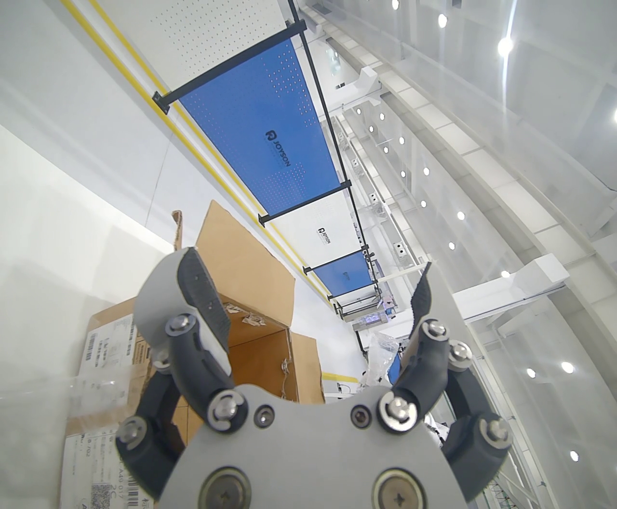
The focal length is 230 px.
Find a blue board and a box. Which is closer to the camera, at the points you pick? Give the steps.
Blue board: pixel (256, 112), depth ≈ 184.4 cm
Box: pixel (271, 357), depth ≈ 50.5 cm
Depths: 50.5 < 184.4
Closer to the camera: box
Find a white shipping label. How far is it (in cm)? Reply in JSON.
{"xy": [95, 477], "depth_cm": 18.6}
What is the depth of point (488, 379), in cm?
595.2
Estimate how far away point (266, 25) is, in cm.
141.6
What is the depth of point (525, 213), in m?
5.19
